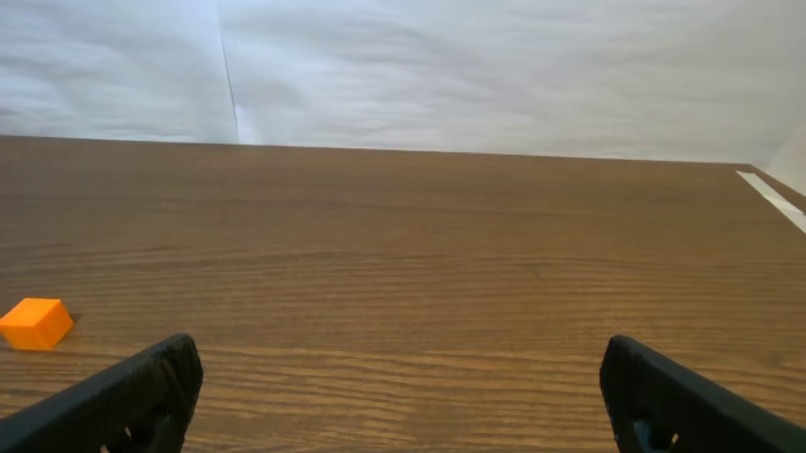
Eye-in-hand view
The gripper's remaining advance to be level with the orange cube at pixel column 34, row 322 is 11.6 cm.
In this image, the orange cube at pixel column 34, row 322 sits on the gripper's left.
